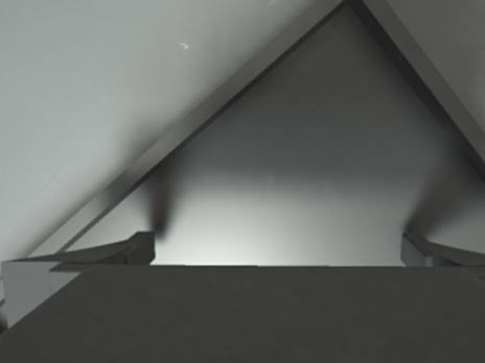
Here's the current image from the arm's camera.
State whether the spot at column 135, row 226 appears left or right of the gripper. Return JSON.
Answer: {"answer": "left"}
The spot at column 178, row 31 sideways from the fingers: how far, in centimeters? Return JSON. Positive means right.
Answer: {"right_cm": -4.2}
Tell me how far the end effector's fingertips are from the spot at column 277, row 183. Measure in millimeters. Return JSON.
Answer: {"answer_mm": 28}
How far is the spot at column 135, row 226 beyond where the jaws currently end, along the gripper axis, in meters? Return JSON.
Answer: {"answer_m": 0.008}
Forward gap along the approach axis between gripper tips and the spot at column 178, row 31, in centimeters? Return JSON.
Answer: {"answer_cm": 0.9}
